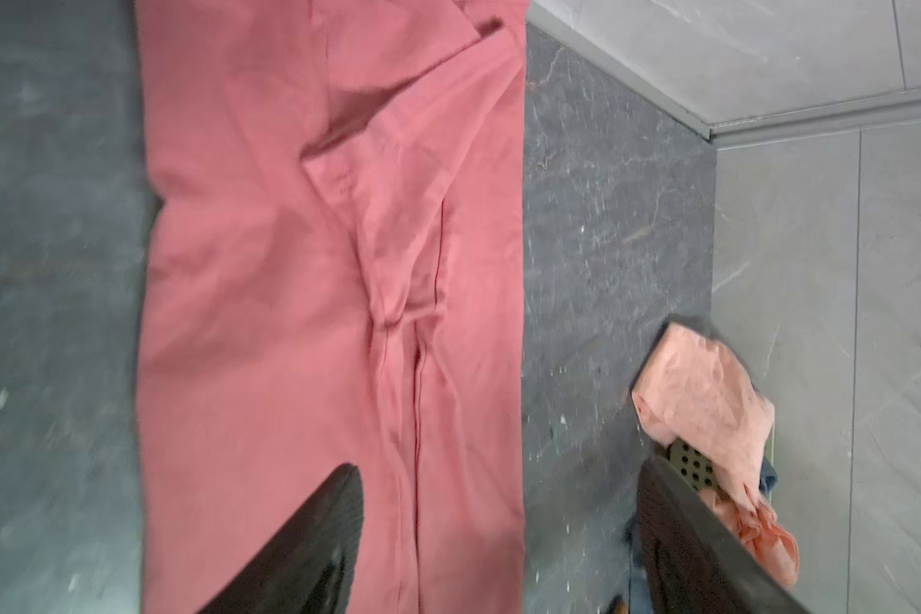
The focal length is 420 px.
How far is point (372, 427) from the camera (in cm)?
26.2
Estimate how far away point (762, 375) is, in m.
0.675
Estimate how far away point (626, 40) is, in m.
0.444
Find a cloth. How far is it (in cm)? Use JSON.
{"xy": [331, 41], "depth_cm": 23.7}
